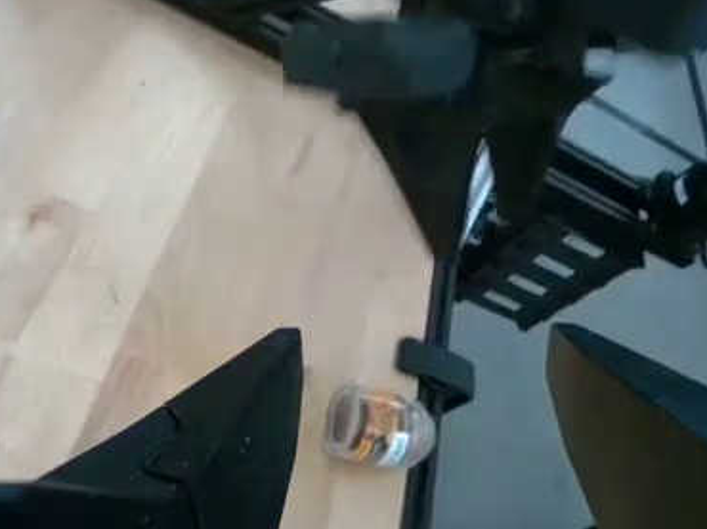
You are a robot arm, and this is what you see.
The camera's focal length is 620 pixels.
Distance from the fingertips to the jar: 256 millimeters.
